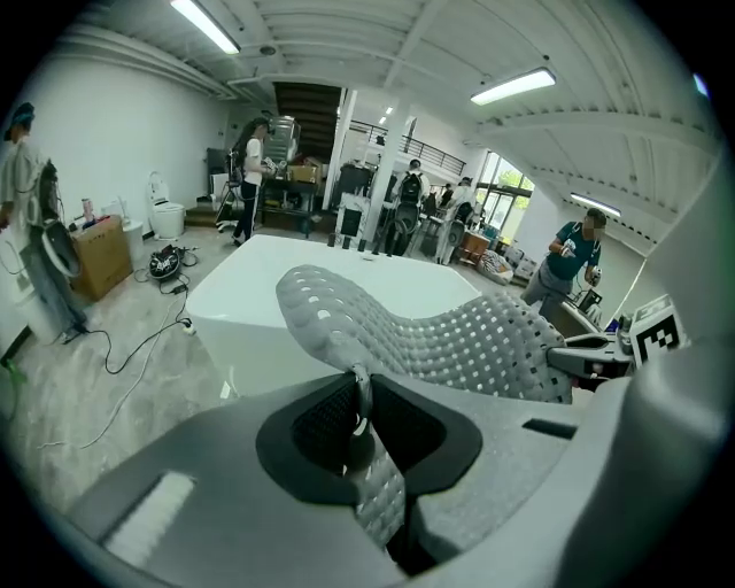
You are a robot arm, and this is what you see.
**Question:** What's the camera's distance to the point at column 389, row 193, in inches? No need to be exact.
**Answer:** 115 in

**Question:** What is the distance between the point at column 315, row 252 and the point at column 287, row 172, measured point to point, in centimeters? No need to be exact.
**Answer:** 242 cm

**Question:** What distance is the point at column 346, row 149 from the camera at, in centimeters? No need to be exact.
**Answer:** 322 cm

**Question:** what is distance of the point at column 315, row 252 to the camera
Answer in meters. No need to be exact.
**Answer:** 0.93 m

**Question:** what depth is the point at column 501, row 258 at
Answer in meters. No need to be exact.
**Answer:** 3.43 m

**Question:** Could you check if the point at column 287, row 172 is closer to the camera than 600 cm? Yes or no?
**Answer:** Yes

